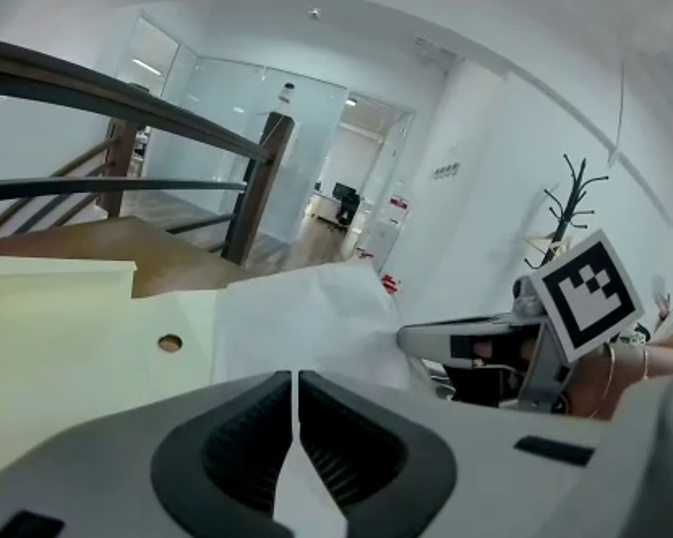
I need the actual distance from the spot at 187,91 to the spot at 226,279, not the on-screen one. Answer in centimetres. around 421.4 centimetres
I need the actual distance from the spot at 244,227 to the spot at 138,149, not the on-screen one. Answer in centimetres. around 320.1 centimetres
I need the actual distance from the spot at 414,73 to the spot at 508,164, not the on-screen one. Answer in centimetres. around 248.5 centimetres
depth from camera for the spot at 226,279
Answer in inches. around 15.3 inches
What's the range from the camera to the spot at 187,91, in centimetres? around 279.7 centimetres
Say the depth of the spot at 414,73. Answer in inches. around 106.4 inches
